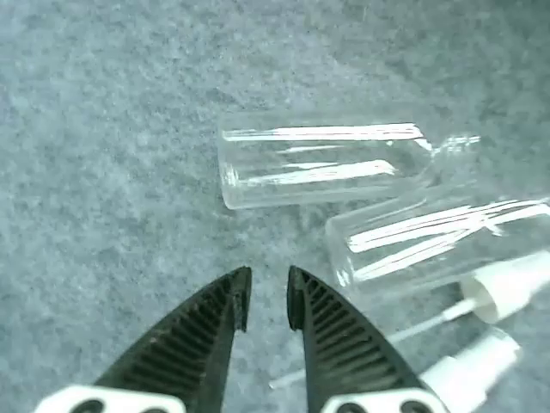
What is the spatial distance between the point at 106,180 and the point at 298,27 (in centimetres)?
12.7

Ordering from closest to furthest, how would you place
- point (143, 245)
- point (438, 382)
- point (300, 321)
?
point (300, 321) → point (438, 382) → point (143, 245)

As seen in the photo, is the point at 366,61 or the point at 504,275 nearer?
the point at 504,275

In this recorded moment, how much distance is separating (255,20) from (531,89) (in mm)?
150

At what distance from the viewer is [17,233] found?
18.5 centimetres

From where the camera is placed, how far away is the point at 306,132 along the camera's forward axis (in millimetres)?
197

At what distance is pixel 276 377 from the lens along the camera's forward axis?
0.175 m

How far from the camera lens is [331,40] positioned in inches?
8.15

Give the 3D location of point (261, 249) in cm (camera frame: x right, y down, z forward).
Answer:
(-1.1, 2.0, 18.5)

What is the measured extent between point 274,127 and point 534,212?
0.442 ft

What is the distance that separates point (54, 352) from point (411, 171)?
18.7 centimetres

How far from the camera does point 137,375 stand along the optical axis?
0.265ft

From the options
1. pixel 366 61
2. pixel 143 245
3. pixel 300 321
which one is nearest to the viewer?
pixel 300 321

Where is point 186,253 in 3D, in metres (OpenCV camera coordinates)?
(-0.047, 0.022, 0.184)

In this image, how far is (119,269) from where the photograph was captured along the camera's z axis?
18.2 cm

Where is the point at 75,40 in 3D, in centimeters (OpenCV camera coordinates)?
(-11.1, -8.9, 20.6)

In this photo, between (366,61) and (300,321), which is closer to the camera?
(300,321)

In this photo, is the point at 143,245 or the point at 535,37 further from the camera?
the point at 535,37

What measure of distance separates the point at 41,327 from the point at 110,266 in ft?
0.130

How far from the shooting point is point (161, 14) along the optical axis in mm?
210

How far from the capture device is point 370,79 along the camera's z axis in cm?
20.3

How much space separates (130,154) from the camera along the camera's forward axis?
0.635 feet

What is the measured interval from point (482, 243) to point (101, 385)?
173mm
